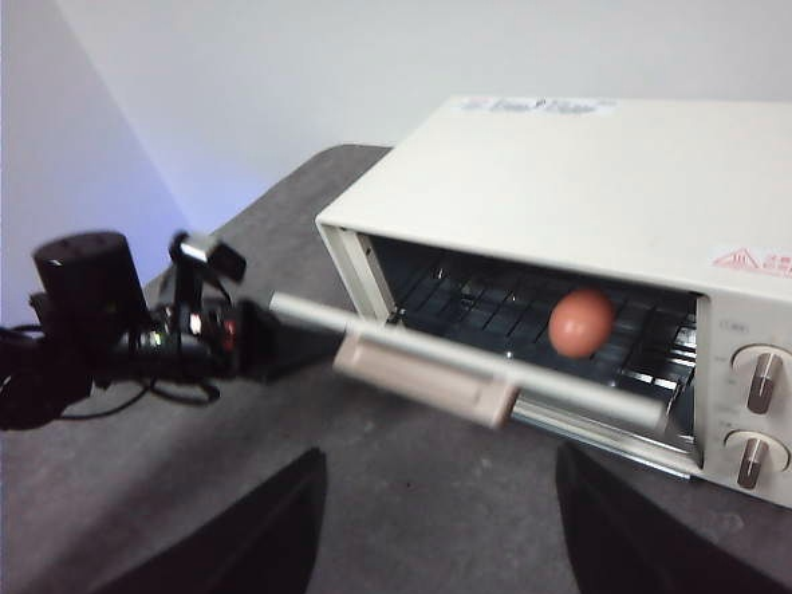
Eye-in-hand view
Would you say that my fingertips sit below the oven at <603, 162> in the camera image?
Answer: yes
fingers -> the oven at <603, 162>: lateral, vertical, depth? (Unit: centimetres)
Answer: right by 11.4 centimeters; up by 2.1 centimeters; forward by 33.0 centimeters
